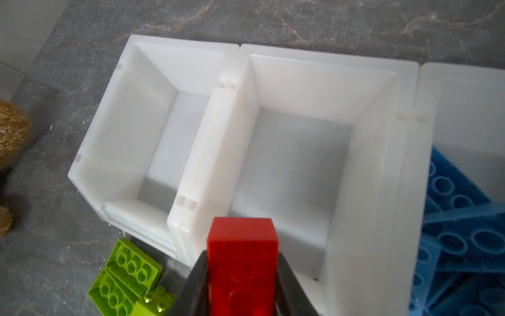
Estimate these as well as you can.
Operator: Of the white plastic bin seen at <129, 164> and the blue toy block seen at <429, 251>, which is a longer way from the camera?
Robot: white plastic bin
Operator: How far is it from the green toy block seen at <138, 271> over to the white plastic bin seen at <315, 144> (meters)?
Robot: 0.230
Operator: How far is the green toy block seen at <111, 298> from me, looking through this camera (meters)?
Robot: 0.196
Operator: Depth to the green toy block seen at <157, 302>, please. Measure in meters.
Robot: 0.175
